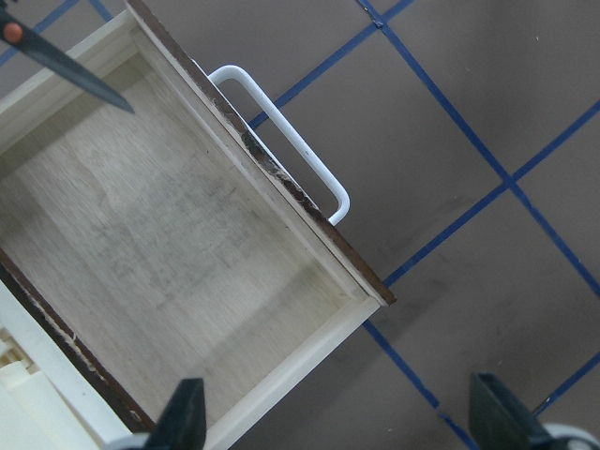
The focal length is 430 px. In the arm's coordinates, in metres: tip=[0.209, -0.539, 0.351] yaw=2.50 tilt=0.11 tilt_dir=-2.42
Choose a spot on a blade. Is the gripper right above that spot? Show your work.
Blade: at (34, 46)
Going straight down, the gripper lands at: (310, 292)
Gap right in the picture ≈ -0.157 m
Gap up in the picture ≈ 0.162 m
Picture right, in the arm's axes = (cos(yaw), sin(yaw)) = (cos(2.50), sin(2.50)) = (-0.801, 0.598)
Picture up, in the arm's axes = (-sin(yaw), cos(yaw)) = (-0.598, -0.801)
Move = gap right * picture right + gap up * picture up = -0.157 * (-0.801, 0.598) + 0.162 * (-0.598, -0.801) = (0.029, -0.224) m
New position = tip + move = (0.209, -0.539) + (0.029, -0.224) = (0.238, -0.763) m
Length of the move = sqrt(0.029^2 + (-0.224)^2) = 0.226 m
Lined up (within 0.02 m)? 0.226 >= 0.02, so no
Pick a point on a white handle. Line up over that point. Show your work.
White handle: at (228, 72)
Going straight down, the gripper lands at: (310, 292)
Gap right in the picture ≈ -0.070 m
Gap up in the picture ≈ 0.195 m
Picture right, in the arm's axes = (cos(yaw), sin(yaw)) = (cos(2.50), sin(2.50)) = (-0.801, 0.598)
Picture up, in the arm's axes = (-sin(yaw), cos(yaw)) = (-0.598, -0.801)
Move = gap right * picture right + gap up * picture up = -0.070 * (-0.801, 0.598) + 0.195 * (-0.598, -0.801) = (-0.061, -0.198) m
New position = tip + move = (0.209, -0.539) + (-0.061, -0.198) = (0.148, -0.737) m
Length of the move = sqrt((-0.061)^2 + (-0.198)^2) = 0.207 m
Lined up already (within 0.02 m)? 0.207 >= 0.02, so no
